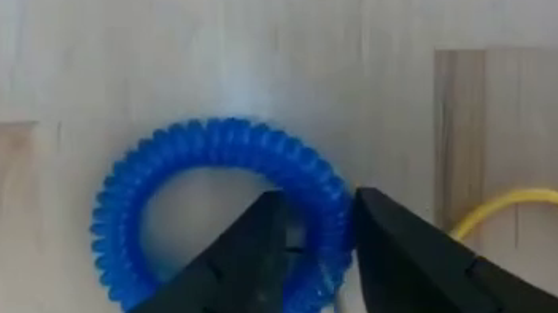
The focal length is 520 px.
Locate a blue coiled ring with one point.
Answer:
(116, 207)

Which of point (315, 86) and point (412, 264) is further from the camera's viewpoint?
point (315, 86)

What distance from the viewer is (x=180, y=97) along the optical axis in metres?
0.103

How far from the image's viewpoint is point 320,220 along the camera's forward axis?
0.098 m

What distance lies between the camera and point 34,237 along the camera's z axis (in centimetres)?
11.2

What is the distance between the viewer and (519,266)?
4.00 inches

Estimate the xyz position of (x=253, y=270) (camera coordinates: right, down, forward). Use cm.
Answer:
(-0.3, 1.5, 7.1)

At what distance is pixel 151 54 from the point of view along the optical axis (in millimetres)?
102

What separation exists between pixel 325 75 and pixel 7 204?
0.239 feet

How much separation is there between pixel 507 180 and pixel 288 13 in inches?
2.07

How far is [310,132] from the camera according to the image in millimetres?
101

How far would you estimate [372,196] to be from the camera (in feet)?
0.330

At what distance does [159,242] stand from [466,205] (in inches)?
2.42

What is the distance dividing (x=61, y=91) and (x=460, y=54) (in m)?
0.079

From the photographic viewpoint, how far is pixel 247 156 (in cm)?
9.6

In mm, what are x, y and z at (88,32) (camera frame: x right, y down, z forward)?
(-38, -25, 102)

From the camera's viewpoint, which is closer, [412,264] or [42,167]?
[412,264]
